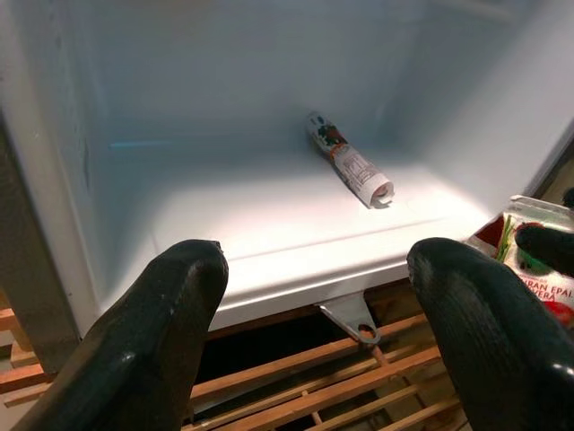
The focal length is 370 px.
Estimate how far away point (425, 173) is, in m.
0.414
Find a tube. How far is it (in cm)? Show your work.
Location: (351, 162)
Edges: (336, 173), (358, 151)
Span in the image = sqrt((358 - 336)**2 + (173 - 151)**2) = 31 px
Actual span ~ 3.2 cm
Distance from the camera = focal length * actual span / span in the image = 370 * 3.2 / 31 = 38.2 cm
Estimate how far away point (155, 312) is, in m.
0.064
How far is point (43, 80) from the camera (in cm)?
13.4
